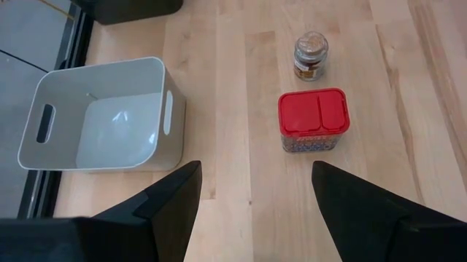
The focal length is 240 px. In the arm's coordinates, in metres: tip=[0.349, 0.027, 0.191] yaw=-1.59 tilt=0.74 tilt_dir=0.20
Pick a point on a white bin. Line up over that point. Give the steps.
White bin: pixel (114, 130)
Going straight down, the gripper lands at: (277, 205)
Offset right in the image ≈ -0.243 m
Offset up in the image ≈ 0.117 m
Image right, in the arm's axes = (cos(yaw), sin(yaw)) = (cos(-1.59), sin(-1.59)) = (-0.019, -1.000)
Image up, in the arm's axes = (-sin(yaw), cos(yaw)) = (1.000, -0.019)
Move = offset right · image right + offset up · image up = -0.243 · (-0.019, -1.000) + 0.117 · (1.000, -0.019) = (0.122, 0.241) m
Target = tip + move = (0.349, 0.027) + (0.122, 0.241) = (0.471, 0.268) m
Distance to move = √(0.122² + 0.241²) = 0.270 m
Lined up before moving (within 0.02 m)? 0.270 ≥ 0.02, so no
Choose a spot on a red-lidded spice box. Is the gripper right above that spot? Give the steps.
Red-lidded spice box: pixel (314, 112)
Going straight down, the gripper lands at: (277, 205)
Offset right in the image ≈ 0.045 m
Offset up in the image ≈ 0.080 m
Image right, in the arm's axes = (cos(yaw), sin(yaw)) = (cos(-1.59), sin(-1.59)) = (-0.019, -1.000)
Image up, in the arm's axes = (-sin(yaw), cos(yaw)) = (1.000, -0.019)
Move = offset right · image right + offset up · image up = 0.045 · (-0.019, -1.000) + 0.080 · (1.000, -0.019) = (0.079, -0.047) m
Target = tip + move = (0.349, 0.027) + (0.079, -0.047) = (0.428, -0.020) m
Distance to move = √(0.079² + (-0.047)²) = 0.092 m
Lined up (within 0.02 m)? 0.092 ≥ 0.02, so no
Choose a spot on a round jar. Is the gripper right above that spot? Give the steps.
Round jar: pixel (311, 46)
Going straight down, the gripper lands at: (277, 205)
Offset right in the image ≈ 0.056 m
Offset up in the image ≈ 0.173 m
Image right, in the arm's axes = (cos(yaw), sin(yaw)) = (cos(-1.59), sin(-1.59)) = (-0.019, -1.000)
Image up, in the arm's axes = (-sin(yaw), cos(yaw)) = (1.000, -0.019)
Move = offset right · image right + offset up · image up = 0.056 · (-0.019, -1.000) + 0.173 · (1.000, -0.019) = (0.172, -0.059) m
Target = tip + move = (0.349, 0.027) + (0.172, -0.059) = (0.521, -0.032) m
Distance to move = √(0.172² + (-0.059)²) = 0.182 m
Lined up (within 0.02 m)? 0.182 ≥ 0.02, so no
